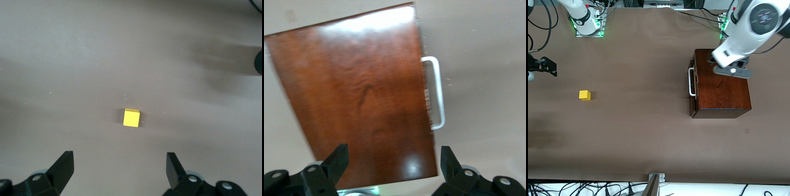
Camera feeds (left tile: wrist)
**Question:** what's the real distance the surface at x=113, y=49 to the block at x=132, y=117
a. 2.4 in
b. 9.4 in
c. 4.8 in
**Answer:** b

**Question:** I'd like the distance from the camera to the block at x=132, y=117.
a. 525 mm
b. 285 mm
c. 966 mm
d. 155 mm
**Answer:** a

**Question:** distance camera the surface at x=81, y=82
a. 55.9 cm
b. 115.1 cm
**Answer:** a

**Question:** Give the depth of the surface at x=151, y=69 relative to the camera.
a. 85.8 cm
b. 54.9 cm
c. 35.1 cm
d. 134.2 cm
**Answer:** b

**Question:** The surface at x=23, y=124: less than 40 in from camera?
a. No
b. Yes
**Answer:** b

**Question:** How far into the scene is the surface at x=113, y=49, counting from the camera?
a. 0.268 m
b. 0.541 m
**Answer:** b

